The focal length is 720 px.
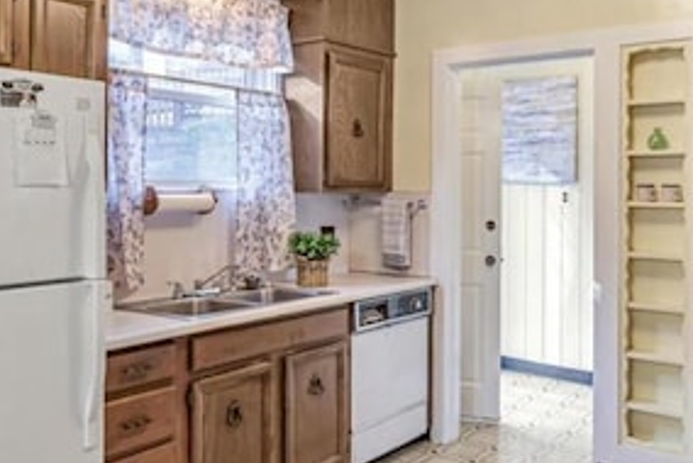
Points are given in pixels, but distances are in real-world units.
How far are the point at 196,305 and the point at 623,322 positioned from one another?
1.98 m

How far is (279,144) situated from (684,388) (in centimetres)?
226

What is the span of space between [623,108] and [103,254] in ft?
7.67

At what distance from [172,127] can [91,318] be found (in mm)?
1424

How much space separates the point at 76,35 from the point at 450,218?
2121mm

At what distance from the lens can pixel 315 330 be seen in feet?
10.8

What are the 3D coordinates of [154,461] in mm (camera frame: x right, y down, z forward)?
(-662, 809, 2672)

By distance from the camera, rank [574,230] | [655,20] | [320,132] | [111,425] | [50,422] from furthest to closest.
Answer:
[574,230] > [320,132] > [655,20] > [111,425] > [50,422]

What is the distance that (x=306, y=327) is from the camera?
324 centimetres

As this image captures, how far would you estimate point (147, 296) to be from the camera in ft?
10.9

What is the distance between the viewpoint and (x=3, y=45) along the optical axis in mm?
2377

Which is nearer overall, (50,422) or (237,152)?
(50,422)

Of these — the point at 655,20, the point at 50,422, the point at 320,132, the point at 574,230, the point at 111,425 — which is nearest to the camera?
the point at 50,422

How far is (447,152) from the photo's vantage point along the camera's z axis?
154 inches

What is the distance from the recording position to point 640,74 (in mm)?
3259

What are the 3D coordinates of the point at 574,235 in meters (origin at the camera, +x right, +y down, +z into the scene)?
(1.63, 0.02, 4.94)

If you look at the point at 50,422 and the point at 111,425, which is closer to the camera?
the point at 50,422

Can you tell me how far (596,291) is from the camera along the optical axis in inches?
132

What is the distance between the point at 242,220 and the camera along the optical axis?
3.55 metres

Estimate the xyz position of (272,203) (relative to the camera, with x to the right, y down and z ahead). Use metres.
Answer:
(-0.35, -0.15, 3.61)

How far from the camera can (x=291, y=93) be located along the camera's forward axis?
3.78 metres

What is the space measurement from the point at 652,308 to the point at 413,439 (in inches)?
58.7

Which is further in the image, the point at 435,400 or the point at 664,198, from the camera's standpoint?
the point at 435,400
